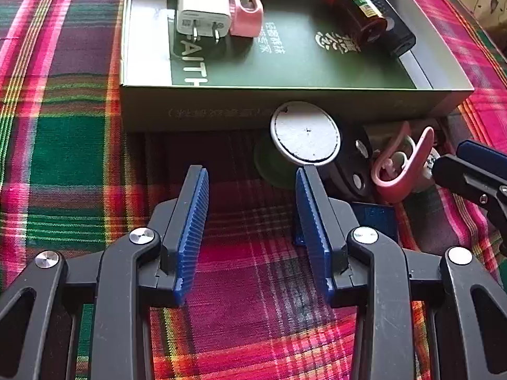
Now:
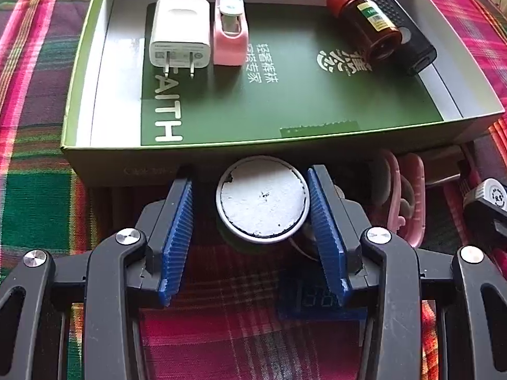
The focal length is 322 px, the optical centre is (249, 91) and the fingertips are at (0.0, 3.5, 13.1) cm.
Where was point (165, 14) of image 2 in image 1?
out of view
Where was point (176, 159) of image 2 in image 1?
[219, 102]
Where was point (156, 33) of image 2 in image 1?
[184, 3]
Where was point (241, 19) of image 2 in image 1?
out of view
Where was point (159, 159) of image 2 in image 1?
[203, 102]
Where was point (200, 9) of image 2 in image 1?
out of view
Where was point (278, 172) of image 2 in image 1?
[317, 115]
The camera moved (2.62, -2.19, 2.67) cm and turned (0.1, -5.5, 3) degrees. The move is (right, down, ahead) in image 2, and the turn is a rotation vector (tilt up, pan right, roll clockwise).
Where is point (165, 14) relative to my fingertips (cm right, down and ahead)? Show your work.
In image 1: out of view, so can't triangulate
Estimated depth ≈ 17.5 cm
Right of the camera ≈ -4.8 cm
Down from the camera ≈ -4.4 cm
From the fingertips = (right, down, depth) - fingertips = (-4.8, -4.4, 17.5) - (0.0, 3.5, 13.1) = (-4.8, -7.9, 4.4) cm
Between the fingers? no
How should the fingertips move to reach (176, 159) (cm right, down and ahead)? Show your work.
In image 1: (219, 102)
Lens distortion: small
Corrected for the turn = (219, 102) rotated by (-0.1, 5.5, -3) degrees = (251, 103)
Disparity in x = 251 - 176 = 75 px
Pixels from centre = 251 - 249 = 2 px
Depth = (focal length × move right - pixels from centre × move ahead) / disparity = (322 × 2.62 - 2 × 2.67) / 75 = (843.64 - 5.34) / 75 = 838.3 / 75 = 11.2 cm
Right of the camera = (x - centre x) × depth / focal length = (176 - 249) × 11.2 / 322 = -2.5 cm
Down from the camera = (y - centre y) × depth / focal length = (159 - 91) × 11.2 / 322 = 2.4 cm
From the fingertips = (right, down, depth) - fingertips = (-2.5, 2.4, 11.2) - (0.0, 3.5, 13.1) = (-2.5, -1.1, -1.9) cm
Between the fingers? maybe
